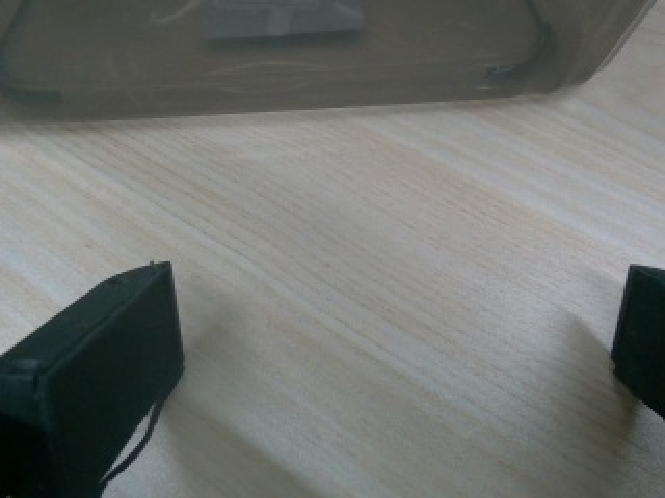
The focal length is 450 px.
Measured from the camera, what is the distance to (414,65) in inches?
5.40

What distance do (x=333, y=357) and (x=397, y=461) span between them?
0.03 meters

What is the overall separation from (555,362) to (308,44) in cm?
11.5

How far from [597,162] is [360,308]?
77 millimetres

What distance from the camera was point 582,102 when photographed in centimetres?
12.8

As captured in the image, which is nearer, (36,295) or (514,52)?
(36,295)

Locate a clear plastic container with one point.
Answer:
(281,63)

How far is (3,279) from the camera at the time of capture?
0.11m

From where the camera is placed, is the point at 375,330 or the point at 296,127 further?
the point at 296,127

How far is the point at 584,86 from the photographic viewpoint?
13.1cm

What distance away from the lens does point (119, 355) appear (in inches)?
2.64

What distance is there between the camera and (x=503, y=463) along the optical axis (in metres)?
0.09

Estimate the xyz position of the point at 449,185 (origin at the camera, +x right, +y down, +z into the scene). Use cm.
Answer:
(3.1, -1.7, 11.7)

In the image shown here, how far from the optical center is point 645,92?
0.13 metres

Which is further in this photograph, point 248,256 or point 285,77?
point 285,77

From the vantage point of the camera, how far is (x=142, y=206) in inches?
4.70

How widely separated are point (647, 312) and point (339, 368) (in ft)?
0.20

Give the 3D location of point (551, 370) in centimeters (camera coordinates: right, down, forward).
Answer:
(4.7, 2.6, 9.5)
